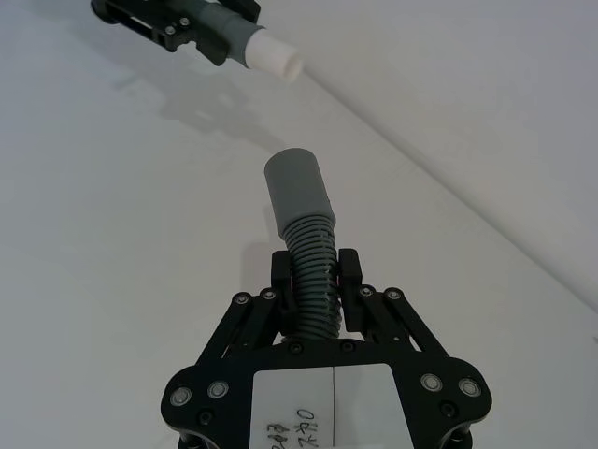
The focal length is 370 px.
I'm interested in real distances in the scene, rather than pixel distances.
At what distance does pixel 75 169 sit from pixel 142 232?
0.291 ft

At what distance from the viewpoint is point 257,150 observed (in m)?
0.356

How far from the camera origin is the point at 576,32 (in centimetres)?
23.8

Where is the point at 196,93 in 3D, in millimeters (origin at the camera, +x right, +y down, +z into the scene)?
(-111, -140, 389)

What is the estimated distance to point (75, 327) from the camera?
23.9 cm

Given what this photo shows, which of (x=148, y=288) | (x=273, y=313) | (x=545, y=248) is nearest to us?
(x=273, y=313)

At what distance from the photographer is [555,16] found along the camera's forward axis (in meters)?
0.241

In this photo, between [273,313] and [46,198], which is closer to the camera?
[273,313]

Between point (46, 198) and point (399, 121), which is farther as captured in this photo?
point (399, 121)

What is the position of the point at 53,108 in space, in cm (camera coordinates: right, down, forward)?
(-23.4, -11.0, 34.5)

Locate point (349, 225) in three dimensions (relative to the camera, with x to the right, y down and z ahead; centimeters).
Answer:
(4.3, 0.1, 32.3)

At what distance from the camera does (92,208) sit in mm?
291

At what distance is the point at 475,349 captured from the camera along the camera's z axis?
0.907 feet

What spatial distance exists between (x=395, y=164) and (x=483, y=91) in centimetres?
10.5

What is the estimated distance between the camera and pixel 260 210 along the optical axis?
317 millimetres

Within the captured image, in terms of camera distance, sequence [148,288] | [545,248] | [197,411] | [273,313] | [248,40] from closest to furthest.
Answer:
[197,411] < [273,313] < [248,40] < [148,288] < [545,248]

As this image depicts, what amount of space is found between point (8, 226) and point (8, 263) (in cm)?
3.2

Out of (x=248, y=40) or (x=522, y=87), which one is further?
(x=522, y=87)

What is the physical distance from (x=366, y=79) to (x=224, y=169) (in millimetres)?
173

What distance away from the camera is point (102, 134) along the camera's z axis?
335mm

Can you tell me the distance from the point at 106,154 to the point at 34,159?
5.7 cm

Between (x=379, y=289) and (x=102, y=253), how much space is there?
0.213m

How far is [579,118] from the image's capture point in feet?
0.868
